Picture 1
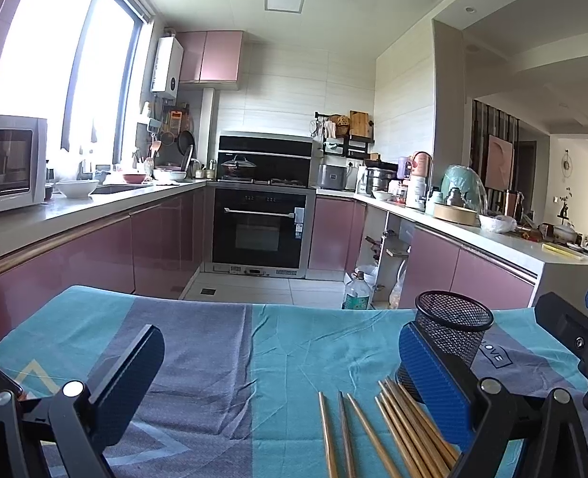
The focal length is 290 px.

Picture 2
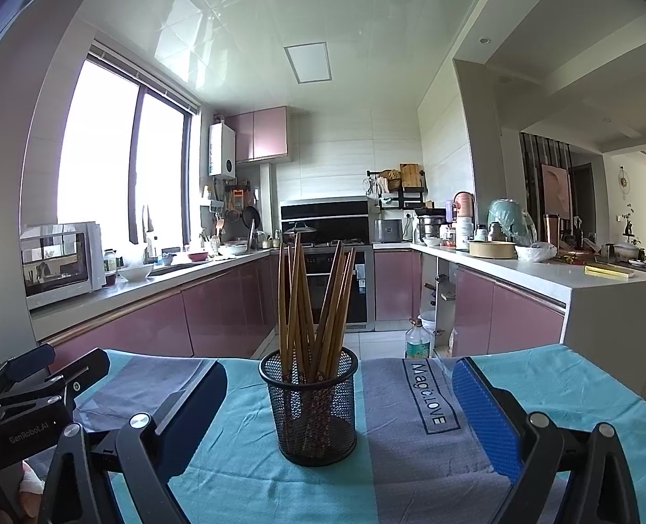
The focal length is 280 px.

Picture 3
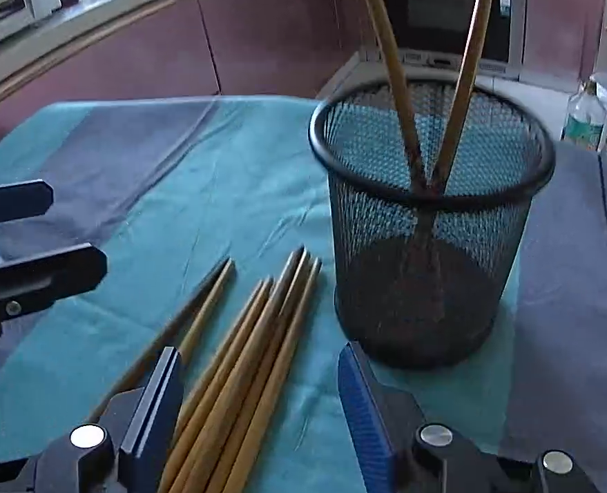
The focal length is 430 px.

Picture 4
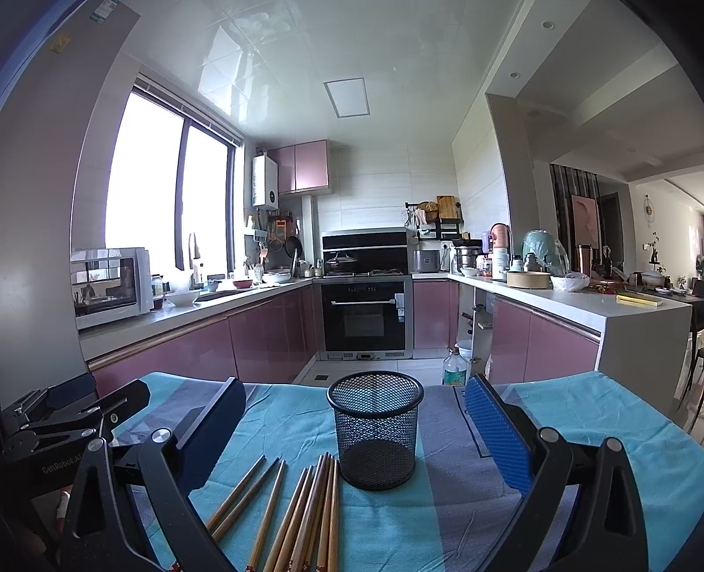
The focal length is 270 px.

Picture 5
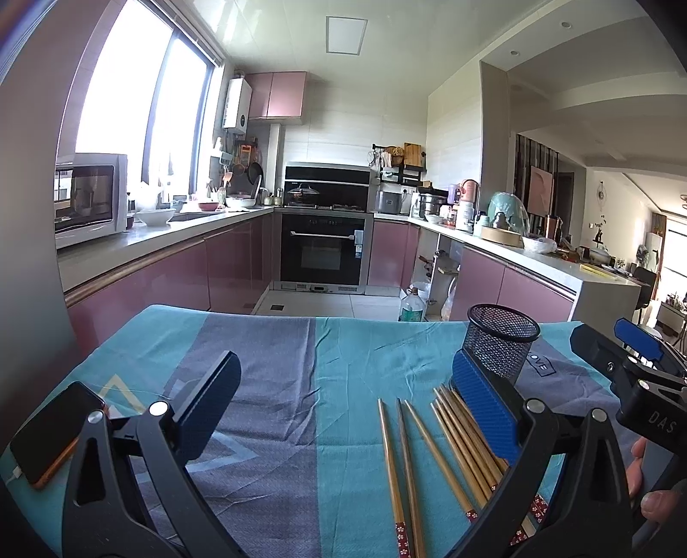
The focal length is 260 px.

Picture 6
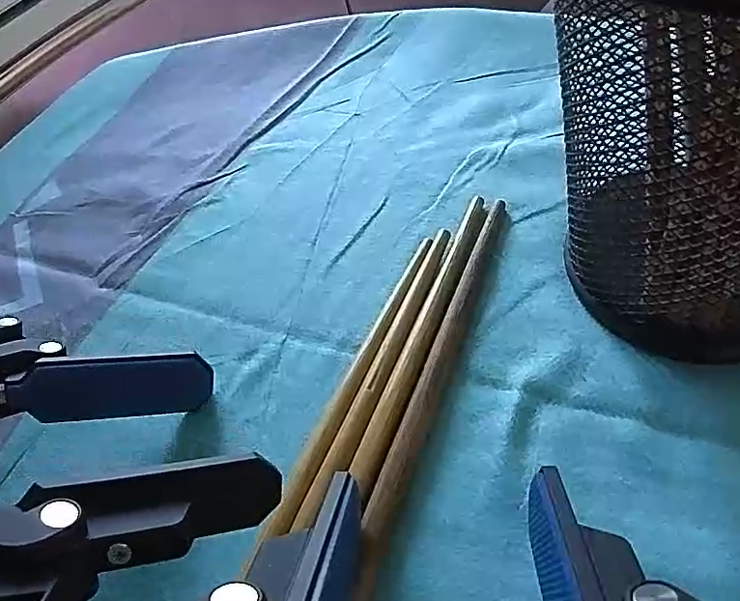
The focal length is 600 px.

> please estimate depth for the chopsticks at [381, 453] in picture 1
The depth is 0.151 metres.
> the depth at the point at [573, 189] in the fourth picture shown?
Approximately 2.383 metres.
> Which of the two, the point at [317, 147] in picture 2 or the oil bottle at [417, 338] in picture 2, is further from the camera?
The point at [317, 147] in picture 2 is further.
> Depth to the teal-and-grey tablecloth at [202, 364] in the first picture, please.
Maybe 0.229 metres.
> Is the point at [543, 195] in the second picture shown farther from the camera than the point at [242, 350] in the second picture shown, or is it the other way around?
The point at [543, 195] in the second picture shown, by depth.
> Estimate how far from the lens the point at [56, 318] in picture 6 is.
Somewhere near 0.223 metres.
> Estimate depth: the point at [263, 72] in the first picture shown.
Maybe 2.568 metres.
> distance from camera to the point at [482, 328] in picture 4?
Looks like 1.617 metres.
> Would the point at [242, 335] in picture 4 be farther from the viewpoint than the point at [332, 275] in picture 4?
nope
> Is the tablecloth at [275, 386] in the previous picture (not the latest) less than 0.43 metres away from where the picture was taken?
yep
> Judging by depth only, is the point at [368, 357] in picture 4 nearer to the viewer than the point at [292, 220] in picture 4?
yep
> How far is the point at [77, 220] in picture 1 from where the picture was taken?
About 0.581 metres.
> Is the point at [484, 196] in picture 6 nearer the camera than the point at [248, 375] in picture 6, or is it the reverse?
the point at [248, 375] in picture 6
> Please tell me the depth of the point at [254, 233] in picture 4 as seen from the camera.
About 2.319 metres from the camera.
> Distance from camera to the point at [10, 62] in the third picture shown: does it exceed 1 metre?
nope
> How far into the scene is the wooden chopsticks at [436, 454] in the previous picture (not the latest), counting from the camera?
0.152 metres from the camera.
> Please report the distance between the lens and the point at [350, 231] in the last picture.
Around 0.207 metres.
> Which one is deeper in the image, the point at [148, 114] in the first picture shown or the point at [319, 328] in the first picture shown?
I'd go with the point at [148, 114] in the first picture shown.
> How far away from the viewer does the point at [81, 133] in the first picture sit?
Around 1.068 metres.
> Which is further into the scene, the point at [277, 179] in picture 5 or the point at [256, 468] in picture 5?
The point at [277, 179] in picture 5 sits farther back.
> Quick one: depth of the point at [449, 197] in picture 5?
The point at [449, 197] in picture 5 sits about 1.934 metres away.
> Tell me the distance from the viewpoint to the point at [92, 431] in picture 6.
It's roughly 0.175 metres from the lens.
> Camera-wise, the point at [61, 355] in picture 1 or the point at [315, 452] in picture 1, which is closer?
The point at [315, 452] in picture 1 is nearer the lens.
